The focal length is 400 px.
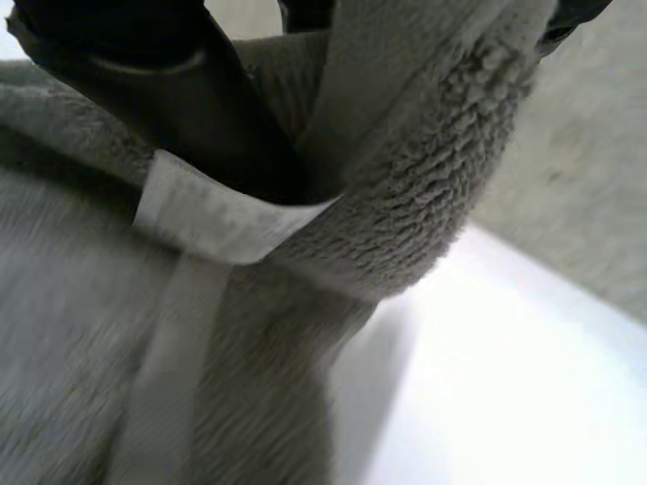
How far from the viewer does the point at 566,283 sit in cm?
52.0

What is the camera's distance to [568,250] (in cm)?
52.1

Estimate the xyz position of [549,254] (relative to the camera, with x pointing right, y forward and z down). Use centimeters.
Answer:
(30.8, 53.1, 2.0)

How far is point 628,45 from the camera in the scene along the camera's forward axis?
44.4 centimetres

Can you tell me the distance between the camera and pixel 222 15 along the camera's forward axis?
2.080ft

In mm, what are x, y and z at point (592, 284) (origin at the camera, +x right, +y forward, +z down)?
(359, 519, 60)

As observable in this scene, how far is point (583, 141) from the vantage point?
48.3 cm

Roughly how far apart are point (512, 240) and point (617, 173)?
0.144 metres

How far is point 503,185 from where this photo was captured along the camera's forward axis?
532mm

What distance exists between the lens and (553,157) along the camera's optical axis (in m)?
0.501

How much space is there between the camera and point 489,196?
1.780ft

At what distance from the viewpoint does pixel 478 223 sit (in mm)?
556

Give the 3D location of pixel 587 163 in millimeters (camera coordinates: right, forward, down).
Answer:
(331, 487, -94)
